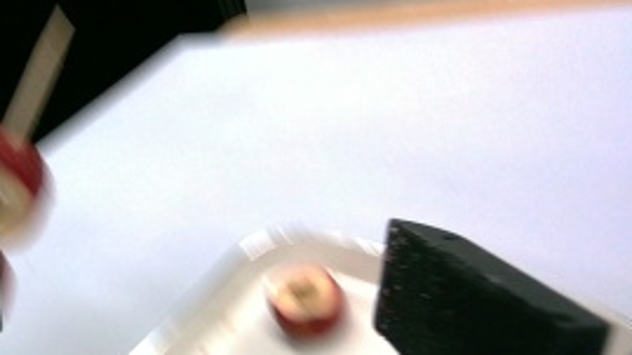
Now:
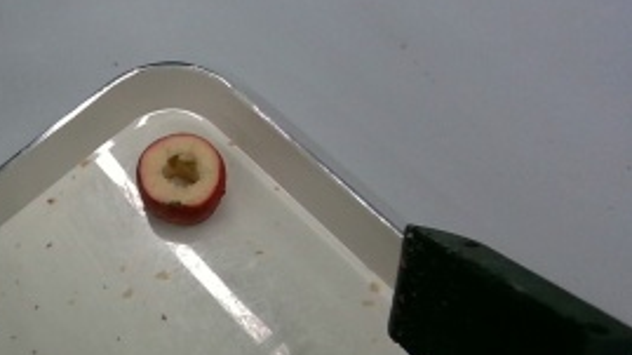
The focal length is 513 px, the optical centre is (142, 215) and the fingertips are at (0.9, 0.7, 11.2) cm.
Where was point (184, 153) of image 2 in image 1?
[302, 281]
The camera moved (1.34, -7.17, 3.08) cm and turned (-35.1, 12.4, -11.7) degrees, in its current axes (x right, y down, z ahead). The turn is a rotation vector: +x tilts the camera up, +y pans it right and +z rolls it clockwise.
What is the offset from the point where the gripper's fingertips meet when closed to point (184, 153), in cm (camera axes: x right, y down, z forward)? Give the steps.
Match in image 1: (302, 281)
Lens distortion: small
Corrected for the turn = (302, 281) rotated by (35.1, -12.4, 11.7) degrees = (210, -26)
Shift in y = -26 - 153 = -179 px
Pixels from centre = -26 - 215 = -241 px
Depth = (focal length * move down - pixels from centre * move ahead) / shift = (513 * (-7.17) - (-241) * 3.08) / (-179) = (-3678.21 - (-742.28)) / (-179) = -2935.93 / (-179) = 16.4 cm
Right of the camera = (x - centre x) * depth / focal length = (184 - 142) * 16.4 / 513 = 1.3 cm
Down from the camera = (y - centre y) * depth / focal length = (153 - 215) * 16.4 / 513 = -2.0 cm
From the fingertips = (right, down, depth) - fingertips = (1.3, -2.0, 16.4) - (0.9, 0.7, 11.2) = (0.4, -2.7, 5.2) cm
Would closing now pinch that exact spot? no
